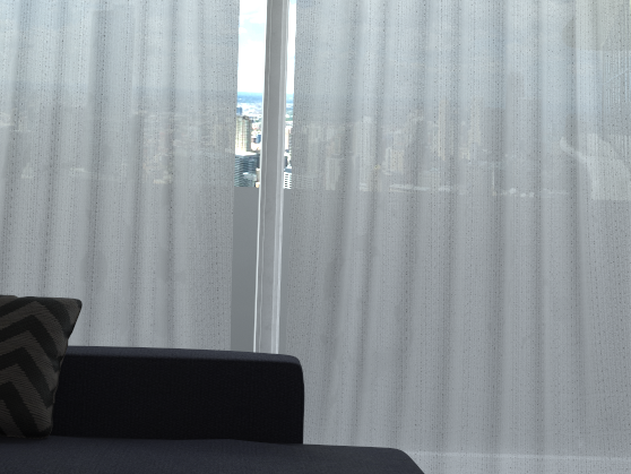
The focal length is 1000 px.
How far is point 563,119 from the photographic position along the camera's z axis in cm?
328

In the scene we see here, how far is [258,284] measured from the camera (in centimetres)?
333

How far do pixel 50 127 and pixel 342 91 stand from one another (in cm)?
95

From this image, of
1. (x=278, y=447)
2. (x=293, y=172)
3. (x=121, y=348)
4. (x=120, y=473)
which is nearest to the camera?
(x=120, y=473)

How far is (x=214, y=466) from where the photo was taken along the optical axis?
2170 millimetres

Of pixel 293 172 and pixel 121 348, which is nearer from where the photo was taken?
pixel 121 348

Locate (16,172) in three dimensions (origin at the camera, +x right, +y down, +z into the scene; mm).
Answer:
(-958, -204, 3144)

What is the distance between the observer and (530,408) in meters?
3.28

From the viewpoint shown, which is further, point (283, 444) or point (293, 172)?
point (293, 172)

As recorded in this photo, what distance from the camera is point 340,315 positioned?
3.22 meters

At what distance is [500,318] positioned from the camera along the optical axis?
10.6ft

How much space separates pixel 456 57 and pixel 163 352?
1382mm

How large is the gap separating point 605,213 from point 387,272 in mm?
733

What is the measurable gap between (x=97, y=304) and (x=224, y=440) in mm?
925

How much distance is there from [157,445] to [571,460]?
151 centimetres

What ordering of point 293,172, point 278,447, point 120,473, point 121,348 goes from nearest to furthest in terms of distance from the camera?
point 120,473 < point 278,447 < point 121,348 < point 293,172

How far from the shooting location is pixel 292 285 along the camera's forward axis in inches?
126

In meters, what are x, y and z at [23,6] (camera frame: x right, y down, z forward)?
(-0.95, -0.75, 3.14)

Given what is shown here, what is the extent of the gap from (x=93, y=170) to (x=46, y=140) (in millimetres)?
191

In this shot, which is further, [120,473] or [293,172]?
[293,172]

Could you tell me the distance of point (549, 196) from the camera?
10.9ft

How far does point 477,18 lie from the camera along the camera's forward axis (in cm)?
330

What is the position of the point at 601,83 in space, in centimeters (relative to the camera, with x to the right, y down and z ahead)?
(93, -50, 329)
